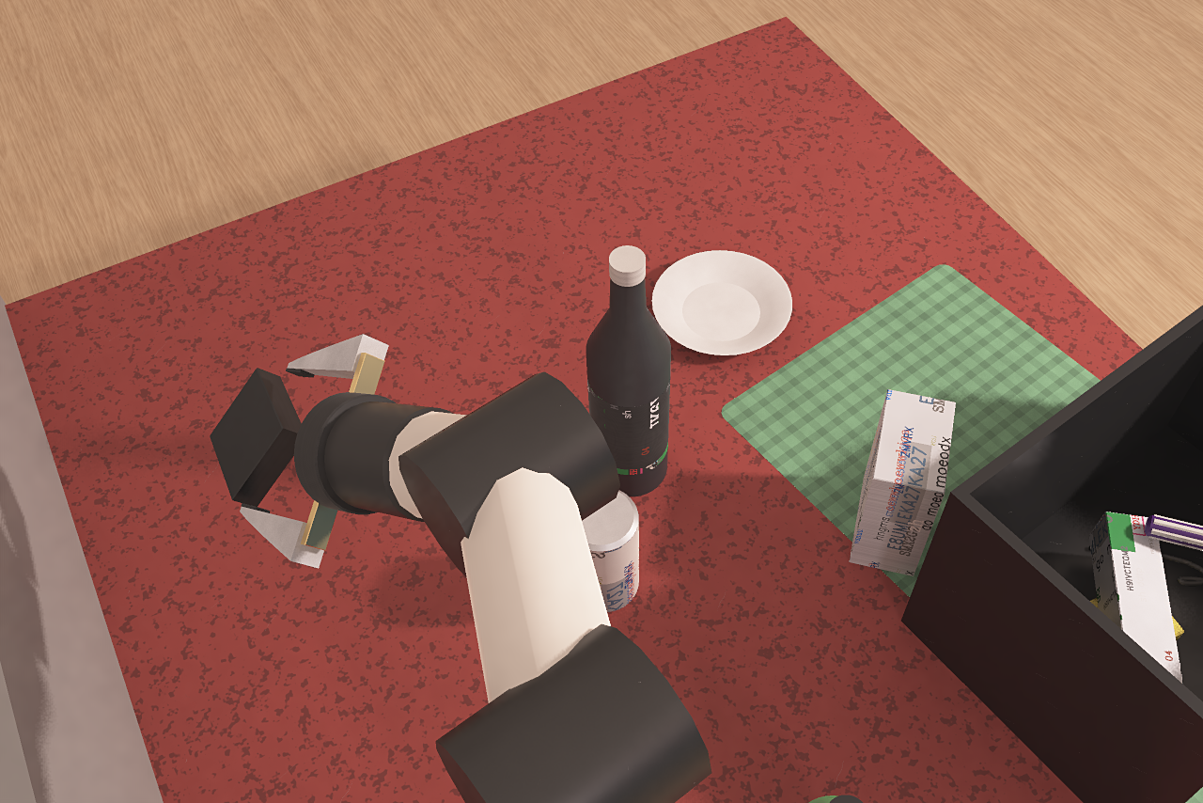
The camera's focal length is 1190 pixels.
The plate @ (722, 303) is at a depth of 133 centimetres.
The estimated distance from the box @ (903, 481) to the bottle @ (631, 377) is 25 centimetres.
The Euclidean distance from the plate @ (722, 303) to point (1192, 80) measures 177 centimetres.
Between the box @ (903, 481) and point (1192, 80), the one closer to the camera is the box @ (903, 481).
